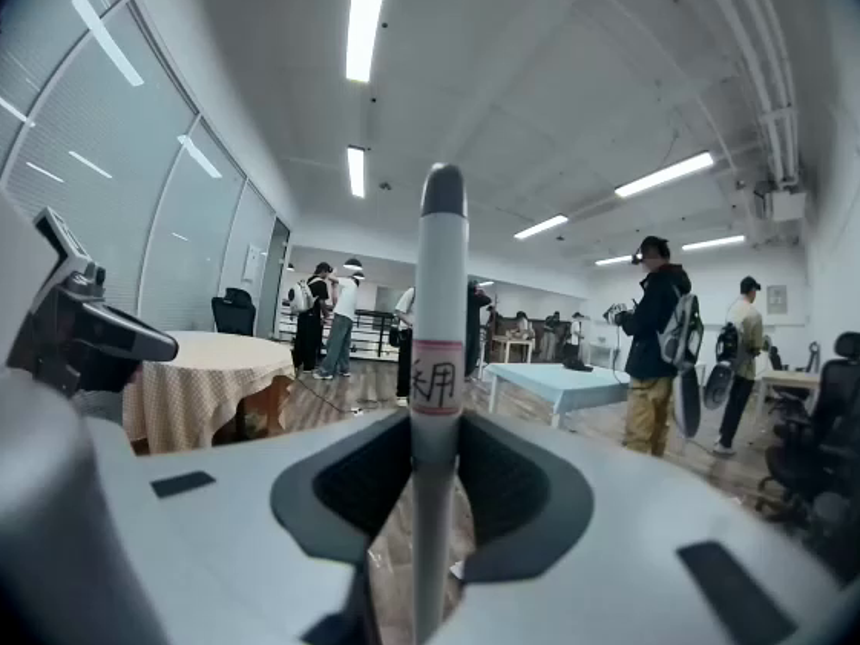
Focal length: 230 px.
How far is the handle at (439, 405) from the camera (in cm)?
9.9
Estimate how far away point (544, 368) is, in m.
1.829
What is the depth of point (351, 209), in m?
4.405
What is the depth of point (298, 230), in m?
4.048
